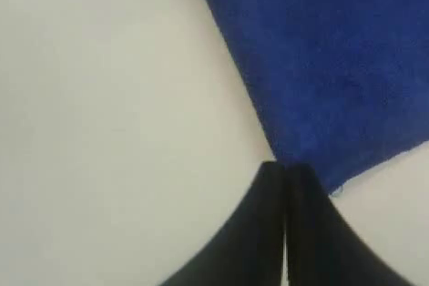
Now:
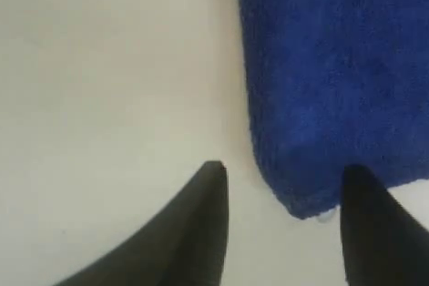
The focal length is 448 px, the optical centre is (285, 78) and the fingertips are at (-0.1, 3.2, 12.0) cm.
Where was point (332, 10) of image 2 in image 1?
[301, 56]
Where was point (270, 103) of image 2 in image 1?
[278, 127]
